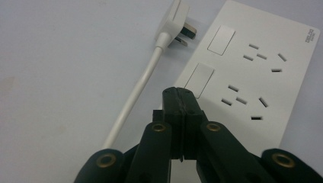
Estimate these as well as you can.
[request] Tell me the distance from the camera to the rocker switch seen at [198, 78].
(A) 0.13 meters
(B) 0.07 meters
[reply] A
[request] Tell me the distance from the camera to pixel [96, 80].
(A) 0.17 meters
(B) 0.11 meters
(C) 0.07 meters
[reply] A
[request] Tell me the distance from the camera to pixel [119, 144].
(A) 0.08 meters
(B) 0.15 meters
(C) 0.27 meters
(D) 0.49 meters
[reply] B
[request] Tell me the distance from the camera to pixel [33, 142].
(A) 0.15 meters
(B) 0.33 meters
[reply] A
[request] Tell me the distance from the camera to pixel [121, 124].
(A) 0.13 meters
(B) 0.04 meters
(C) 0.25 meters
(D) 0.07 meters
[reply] A
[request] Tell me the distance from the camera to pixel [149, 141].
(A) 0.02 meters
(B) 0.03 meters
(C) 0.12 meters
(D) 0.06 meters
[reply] D
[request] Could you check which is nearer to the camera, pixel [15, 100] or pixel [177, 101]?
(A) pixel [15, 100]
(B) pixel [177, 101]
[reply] B
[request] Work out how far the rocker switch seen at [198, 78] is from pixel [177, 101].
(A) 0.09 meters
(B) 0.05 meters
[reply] B
